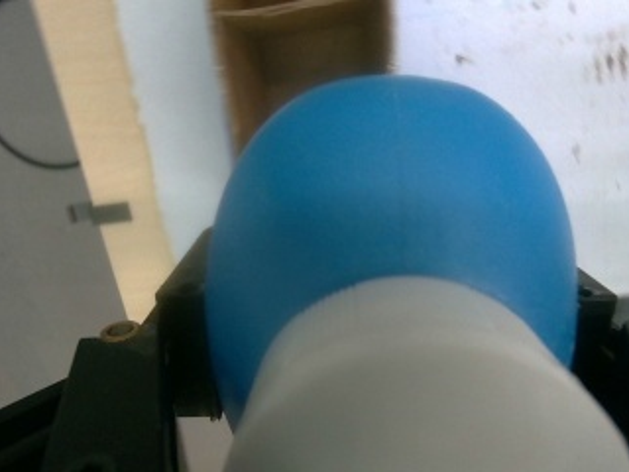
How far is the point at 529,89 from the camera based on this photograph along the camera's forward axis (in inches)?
15.35

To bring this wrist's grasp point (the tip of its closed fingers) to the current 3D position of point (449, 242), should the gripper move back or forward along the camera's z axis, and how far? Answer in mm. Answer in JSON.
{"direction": "back", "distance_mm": 37}

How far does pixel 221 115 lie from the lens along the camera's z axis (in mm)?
412

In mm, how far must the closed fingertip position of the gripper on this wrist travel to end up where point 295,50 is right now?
321

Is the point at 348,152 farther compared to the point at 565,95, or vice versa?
the point at 565,95

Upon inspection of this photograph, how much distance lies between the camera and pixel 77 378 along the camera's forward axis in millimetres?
71

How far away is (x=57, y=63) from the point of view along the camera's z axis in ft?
1.368

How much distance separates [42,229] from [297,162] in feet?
4.442

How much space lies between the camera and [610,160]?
407 mm

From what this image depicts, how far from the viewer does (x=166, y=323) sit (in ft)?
0.303

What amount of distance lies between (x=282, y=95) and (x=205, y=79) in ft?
0.247

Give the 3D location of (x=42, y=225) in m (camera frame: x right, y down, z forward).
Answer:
(-0.763, -0.031, 1.199)

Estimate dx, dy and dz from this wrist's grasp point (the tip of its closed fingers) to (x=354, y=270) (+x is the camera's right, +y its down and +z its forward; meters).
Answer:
(-0.004, -0.001, -0.037)

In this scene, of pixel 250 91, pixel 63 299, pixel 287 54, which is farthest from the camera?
pixel 63 299

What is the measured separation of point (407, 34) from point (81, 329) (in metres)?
1.300

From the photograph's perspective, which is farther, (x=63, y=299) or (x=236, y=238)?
(x=63, y=299)

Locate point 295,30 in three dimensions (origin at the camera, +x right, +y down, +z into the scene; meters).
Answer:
(-0.015, -0.167, 0.345)

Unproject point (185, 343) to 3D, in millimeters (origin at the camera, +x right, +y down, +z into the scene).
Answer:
(-28, 23, 93)

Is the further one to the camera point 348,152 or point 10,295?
point 10,295

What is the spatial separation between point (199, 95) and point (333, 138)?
36.1cm

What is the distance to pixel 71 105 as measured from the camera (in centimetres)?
42.9

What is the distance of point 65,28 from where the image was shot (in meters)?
0.404

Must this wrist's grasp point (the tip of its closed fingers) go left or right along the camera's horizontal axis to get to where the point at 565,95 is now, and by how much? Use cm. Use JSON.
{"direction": "right", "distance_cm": 22.1}

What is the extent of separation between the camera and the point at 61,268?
123.9cm

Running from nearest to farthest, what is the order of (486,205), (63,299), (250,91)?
(486,205) < (250,91) < (63,299)

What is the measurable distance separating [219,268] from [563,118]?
416mm

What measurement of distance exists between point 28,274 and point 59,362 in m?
0.304
